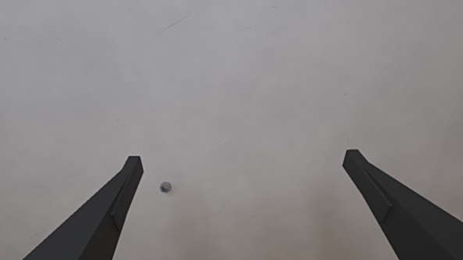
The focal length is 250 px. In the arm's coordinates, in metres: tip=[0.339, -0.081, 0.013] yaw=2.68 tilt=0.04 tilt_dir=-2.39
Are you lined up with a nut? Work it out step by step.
Nut: at (165, 189)
Where the gripper would land: (232, 100)
Gap right in the image: about -0.065 m
Gap up in the image: about -0.088 m
Image right, in the arm's axes = (cos(yaw), sin(yaw)) = (cos(2.68), sin(2.68)) = (-0.895, 0.445)
Image up, in the arm's axes = (-sin(yaw), cos(yaw)) = (-0.445, -0.895)
Move = gap right * image right + gap up * image up = -0.065 * (-0.895, 0.445) + (-0.088) * (-0.445, -0.895) = (0.097, 0.050) m
Target = tip + move = (0.339, -0.081) + (0.097, 0.050) = (0.436, -0.031) m
Distance to move = sqrt(0.097^2 + 0.050^2) = 0.109 m
Lined up (within 0.02 m)? 0.109 >= 0.02, so no
